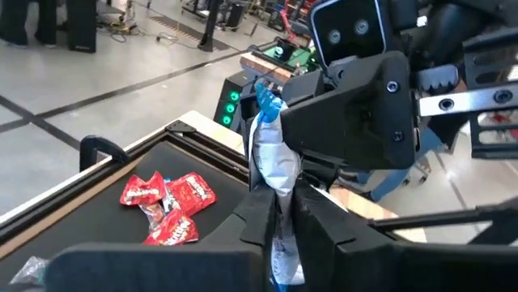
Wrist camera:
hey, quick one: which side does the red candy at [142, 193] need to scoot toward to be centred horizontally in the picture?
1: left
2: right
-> 2
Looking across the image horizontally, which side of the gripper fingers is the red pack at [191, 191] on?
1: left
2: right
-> 1
